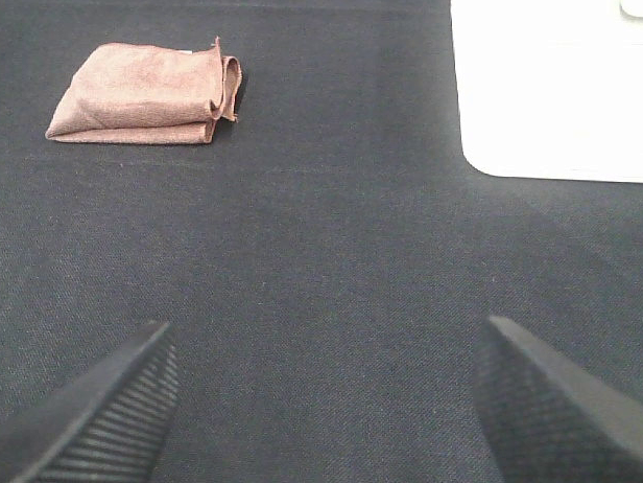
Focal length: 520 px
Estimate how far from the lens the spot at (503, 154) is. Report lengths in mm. 448 millimeters.
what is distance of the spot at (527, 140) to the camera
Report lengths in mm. 454 millimeters.
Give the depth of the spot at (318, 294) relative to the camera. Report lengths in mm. 400 millimeters.
